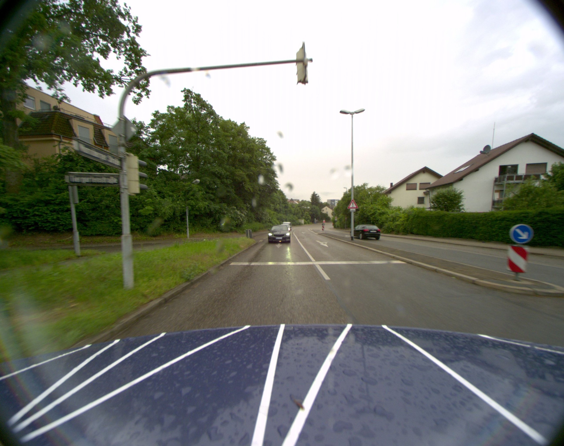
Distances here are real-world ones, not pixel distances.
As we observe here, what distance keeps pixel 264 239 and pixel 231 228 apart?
8108mm

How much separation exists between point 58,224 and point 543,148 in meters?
48.5

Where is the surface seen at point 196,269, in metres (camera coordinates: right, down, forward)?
(-2.69, 1.36, 6.15)

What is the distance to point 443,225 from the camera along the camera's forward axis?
59.6 feet

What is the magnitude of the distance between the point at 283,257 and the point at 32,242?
54.3 ft

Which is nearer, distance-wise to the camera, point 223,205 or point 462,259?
point 462,259

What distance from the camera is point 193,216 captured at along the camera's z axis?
2158 centimetres

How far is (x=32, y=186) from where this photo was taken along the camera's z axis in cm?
1382

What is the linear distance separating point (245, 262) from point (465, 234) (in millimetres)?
18077

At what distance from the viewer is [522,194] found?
45.4 feet

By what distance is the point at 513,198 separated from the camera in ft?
47.9

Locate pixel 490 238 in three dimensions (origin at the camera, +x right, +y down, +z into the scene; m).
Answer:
(14.71, 0.91, 14.05)

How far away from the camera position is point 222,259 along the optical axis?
8218 millimetres

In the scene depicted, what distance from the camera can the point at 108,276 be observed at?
474 centimetres

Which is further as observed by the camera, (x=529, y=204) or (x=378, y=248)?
(x=529, y=204)

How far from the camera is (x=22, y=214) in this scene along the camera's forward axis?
493 inches

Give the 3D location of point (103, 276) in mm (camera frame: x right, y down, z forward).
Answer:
(-4379, 1248, 4815)

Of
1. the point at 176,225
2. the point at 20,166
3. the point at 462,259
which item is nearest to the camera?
the point at 20,166

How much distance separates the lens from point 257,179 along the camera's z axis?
99.2ft

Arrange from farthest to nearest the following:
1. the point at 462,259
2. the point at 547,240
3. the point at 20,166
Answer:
the point at 547,240, the point at 462,259, the point at 20,166

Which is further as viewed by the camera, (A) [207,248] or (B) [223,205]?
(B) [223,205]

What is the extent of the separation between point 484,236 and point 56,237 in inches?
1201

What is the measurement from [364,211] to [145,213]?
105 ft
